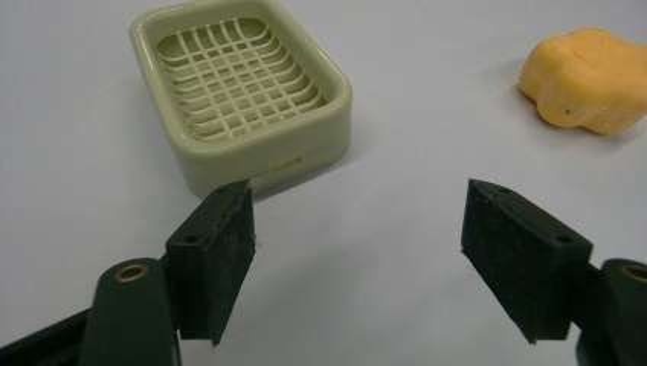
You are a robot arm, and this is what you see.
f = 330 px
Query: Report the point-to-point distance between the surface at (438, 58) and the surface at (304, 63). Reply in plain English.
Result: approx 103 mm
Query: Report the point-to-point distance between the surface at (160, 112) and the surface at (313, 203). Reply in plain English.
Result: approx 77 mm
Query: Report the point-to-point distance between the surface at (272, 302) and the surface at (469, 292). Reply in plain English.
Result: approx 79 mm
